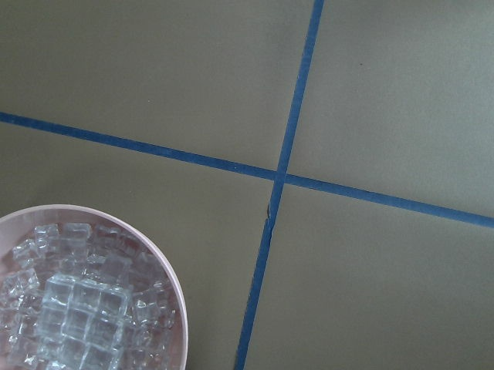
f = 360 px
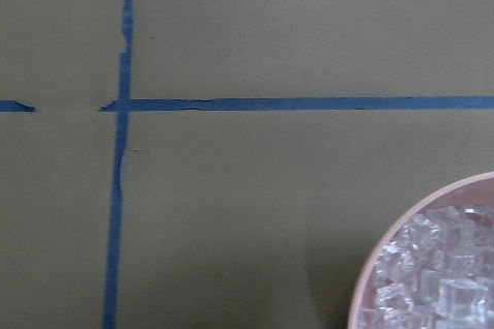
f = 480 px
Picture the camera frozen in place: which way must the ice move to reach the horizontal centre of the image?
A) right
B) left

B)

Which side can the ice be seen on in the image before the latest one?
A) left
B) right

A)

